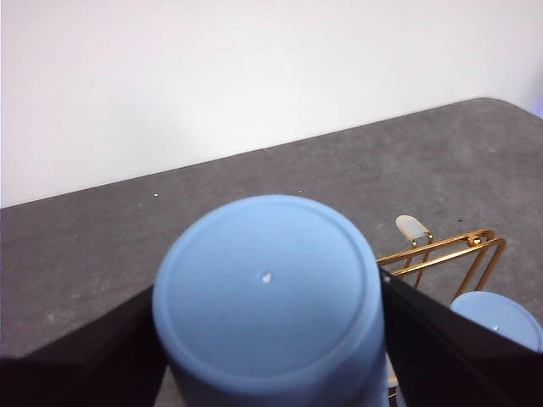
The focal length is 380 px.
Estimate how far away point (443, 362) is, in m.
0.09
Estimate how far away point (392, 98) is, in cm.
71.8
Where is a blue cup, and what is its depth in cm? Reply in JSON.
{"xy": [268, 309], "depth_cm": 9.1}
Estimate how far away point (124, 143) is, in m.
0.56
